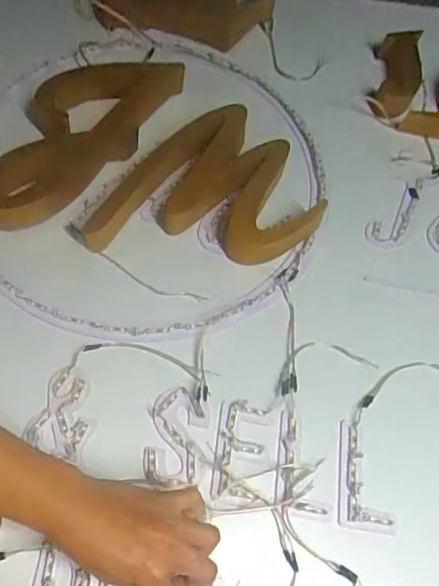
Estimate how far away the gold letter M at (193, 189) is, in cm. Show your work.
Edge pixels: (87, 219), (322, 217)
Real span ≈ 30.0 cm
Span in the image = sqrt((322 - 87)^2 + (219 - 217)^2) = 235 px
Focal length ≈ 540 px
Distance from the camera = focal length * real span / span in the image = 540 * 30.0 / 235 = 68.9 cm
